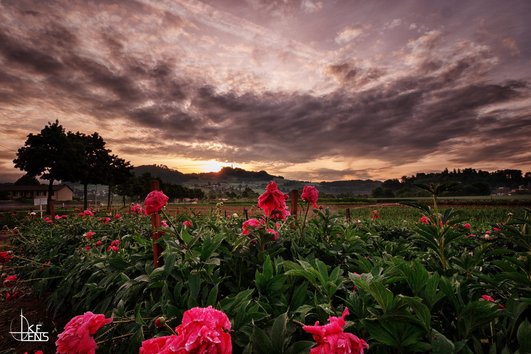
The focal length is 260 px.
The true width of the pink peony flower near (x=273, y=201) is 12.5 centimeters.
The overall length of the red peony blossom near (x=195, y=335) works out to 17.6 centimeters.
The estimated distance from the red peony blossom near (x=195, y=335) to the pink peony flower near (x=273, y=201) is 59.4 centimeters.
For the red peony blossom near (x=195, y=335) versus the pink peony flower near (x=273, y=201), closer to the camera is the red peony blossom.
